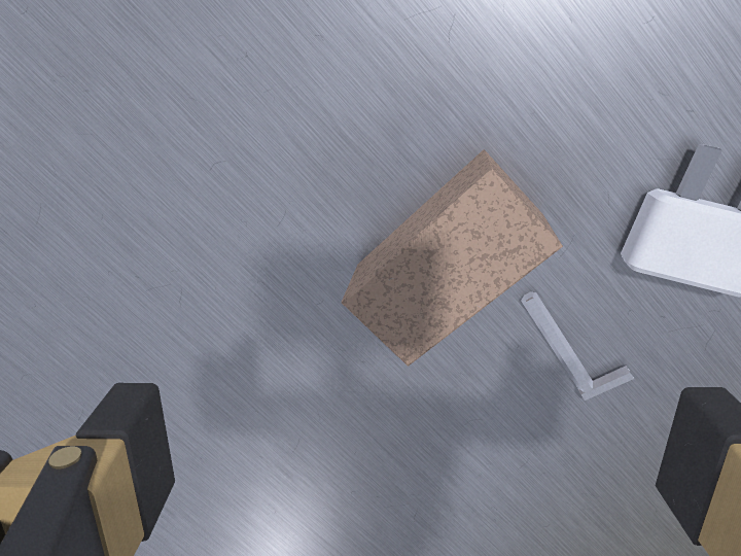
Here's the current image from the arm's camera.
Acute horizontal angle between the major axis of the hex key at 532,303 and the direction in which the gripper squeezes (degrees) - 54°
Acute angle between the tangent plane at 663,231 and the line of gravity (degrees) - 88°
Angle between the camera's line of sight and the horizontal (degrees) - 66°
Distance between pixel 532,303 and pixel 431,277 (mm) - 57 mm
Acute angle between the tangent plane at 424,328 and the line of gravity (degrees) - 90°
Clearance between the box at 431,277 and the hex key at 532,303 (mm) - 22 mm
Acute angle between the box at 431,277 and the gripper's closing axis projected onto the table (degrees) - 46°
